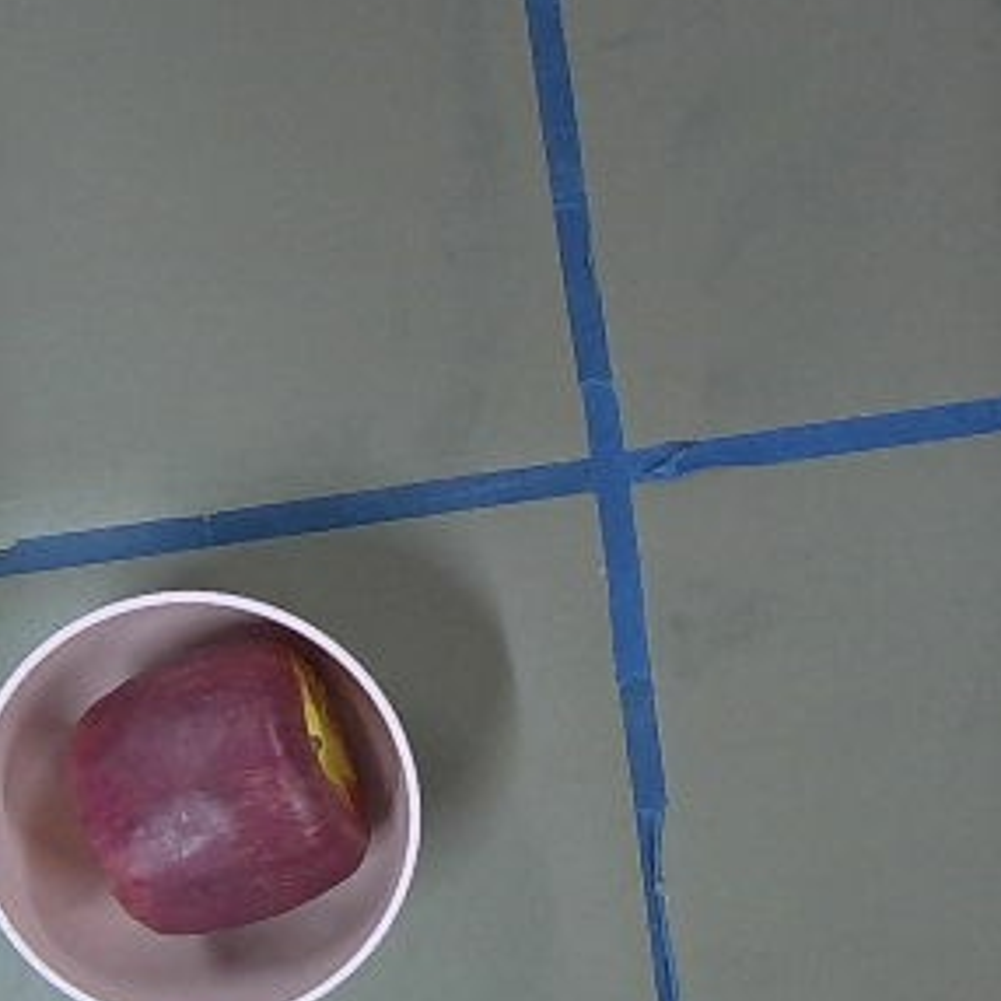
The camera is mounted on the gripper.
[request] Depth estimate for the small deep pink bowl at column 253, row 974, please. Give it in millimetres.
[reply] 445 millimetres
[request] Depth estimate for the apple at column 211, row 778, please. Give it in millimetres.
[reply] 411 millimetres
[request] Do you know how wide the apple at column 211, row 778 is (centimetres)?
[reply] 7 centimetres
